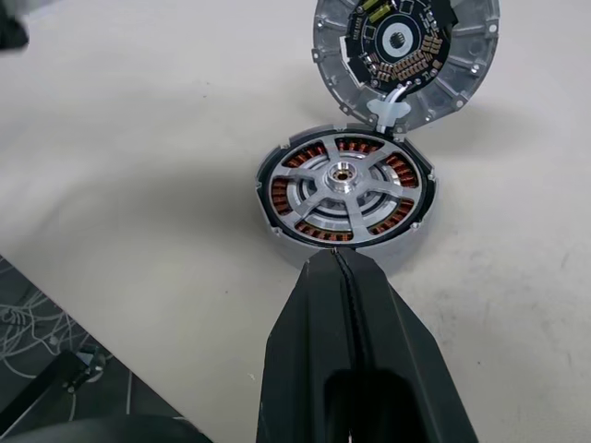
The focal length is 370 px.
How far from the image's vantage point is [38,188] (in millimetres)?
263

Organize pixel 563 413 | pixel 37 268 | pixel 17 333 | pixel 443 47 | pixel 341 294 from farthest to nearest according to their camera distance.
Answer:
1. pixel 17 333
2. pixel 37 268
3. pixel 443 47
4. pixel 563 413
5. pixel 341 294

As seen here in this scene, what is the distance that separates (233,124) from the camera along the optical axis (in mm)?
278

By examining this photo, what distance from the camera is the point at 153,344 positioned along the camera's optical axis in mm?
177

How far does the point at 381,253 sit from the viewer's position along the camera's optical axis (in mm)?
168

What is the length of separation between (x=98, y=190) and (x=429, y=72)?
0.731 ft

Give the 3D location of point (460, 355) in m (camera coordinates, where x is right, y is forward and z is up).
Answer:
(0.073, 0.156, -0.058)

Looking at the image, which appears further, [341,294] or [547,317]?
[547,317]

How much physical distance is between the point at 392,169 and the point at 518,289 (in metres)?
0.085

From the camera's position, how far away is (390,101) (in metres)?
0.205

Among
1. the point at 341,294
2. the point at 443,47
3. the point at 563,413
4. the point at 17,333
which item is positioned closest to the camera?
the point at 341,294

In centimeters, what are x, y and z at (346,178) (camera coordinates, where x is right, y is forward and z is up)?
(3.0, 20.0, 2.4)

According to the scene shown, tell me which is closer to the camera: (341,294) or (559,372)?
(341,294)

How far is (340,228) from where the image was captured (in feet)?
0.592

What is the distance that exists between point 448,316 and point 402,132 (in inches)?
4.14

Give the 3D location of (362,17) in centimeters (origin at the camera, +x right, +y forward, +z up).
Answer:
(3.7, 18.8, 10.6)

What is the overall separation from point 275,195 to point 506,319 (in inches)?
4.96

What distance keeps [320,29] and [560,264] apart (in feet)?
0.568

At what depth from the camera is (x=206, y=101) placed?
11.87 inches

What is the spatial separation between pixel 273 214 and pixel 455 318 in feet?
0.327

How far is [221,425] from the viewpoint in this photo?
15.1cm

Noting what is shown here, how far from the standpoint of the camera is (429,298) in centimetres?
17.6

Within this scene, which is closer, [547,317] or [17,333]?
[547,317]
